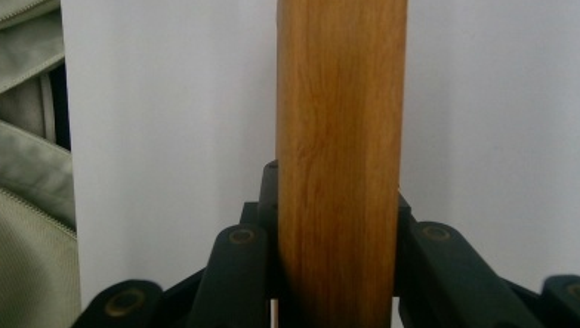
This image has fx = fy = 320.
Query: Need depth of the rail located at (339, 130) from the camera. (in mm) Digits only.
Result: 65
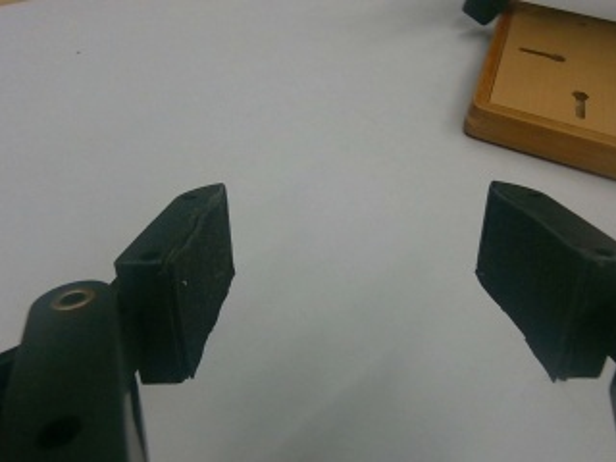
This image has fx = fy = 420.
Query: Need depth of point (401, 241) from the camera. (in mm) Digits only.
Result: 192
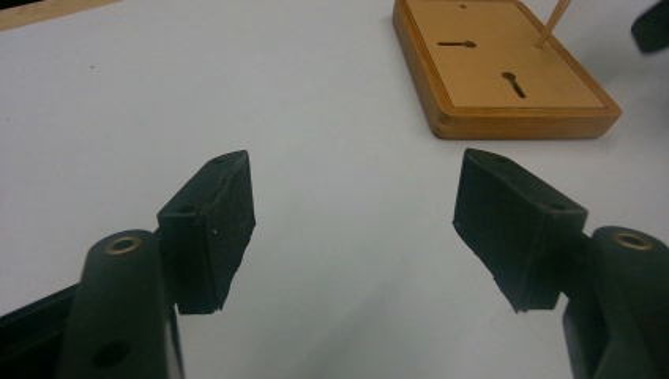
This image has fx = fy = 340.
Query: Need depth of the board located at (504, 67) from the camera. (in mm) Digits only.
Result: 253
